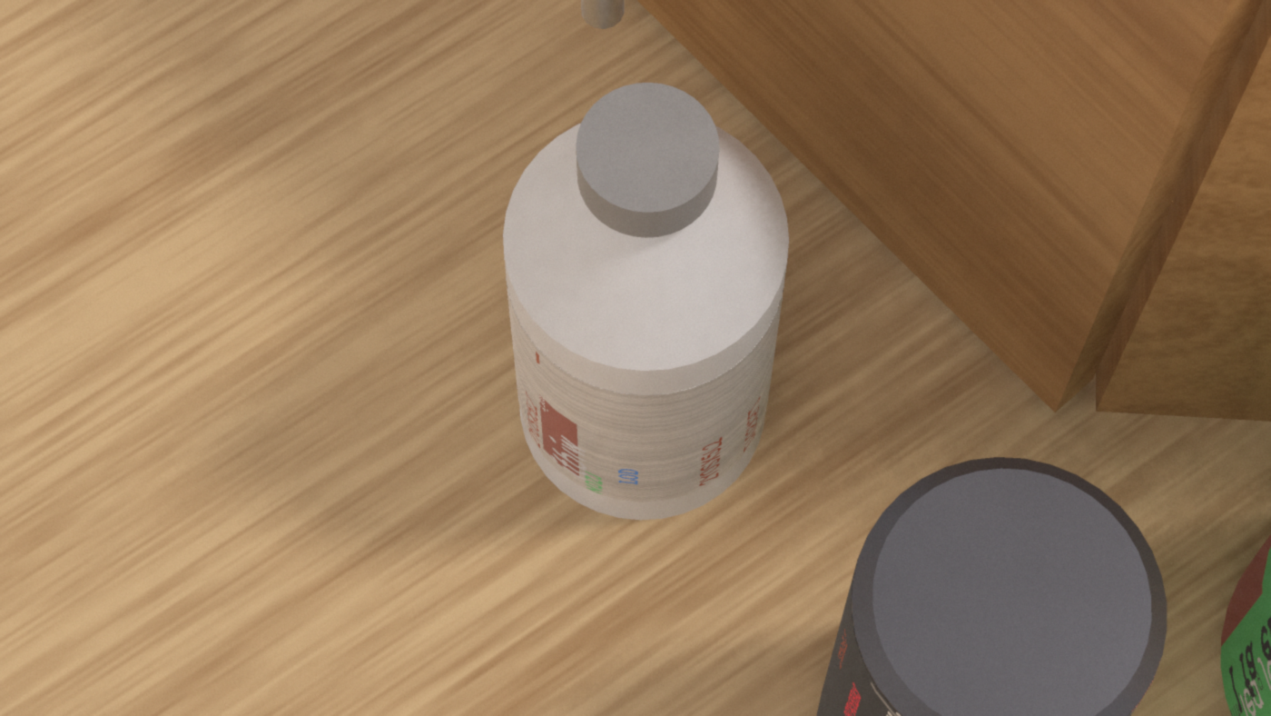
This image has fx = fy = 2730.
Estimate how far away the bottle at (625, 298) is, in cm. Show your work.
Real span ≈ 6.3 cm
Opposite edges: (506, 284), (779, 318)
Apparent span = √((779 − 506)² + (318 − 284)²) = 275 px
Distance from the camera = focal length × real span ÷ apparent span = 2730 × 6.3 ÷ 275 = 62.5 cm
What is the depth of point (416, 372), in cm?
71.6
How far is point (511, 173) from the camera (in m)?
0.74
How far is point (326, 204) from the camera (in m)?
0.73
